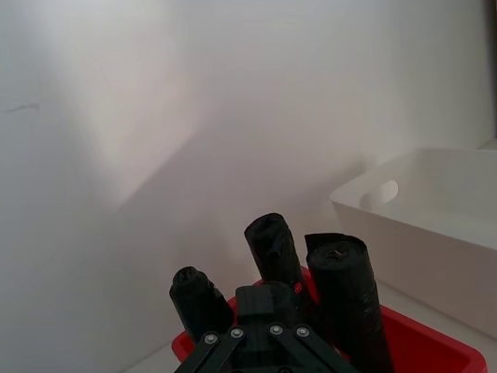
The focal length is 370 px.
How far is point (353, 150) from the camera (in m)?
0.623
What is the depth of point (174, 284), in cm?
32.7
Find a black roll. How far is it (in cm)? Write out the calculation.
Pixel: (204, 310)
Edges: (177, 313), (220, 292)
Span in pixels = sqrt((220 - 177)^2 + (313 - 292)^2) = 48 px
Physical span ≈ 4.2 cm
Distance = focal length * physical span / span in pixels = 370 * 4.2 / 48 = 32.4 cm
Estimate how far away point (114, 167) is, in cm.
45.0
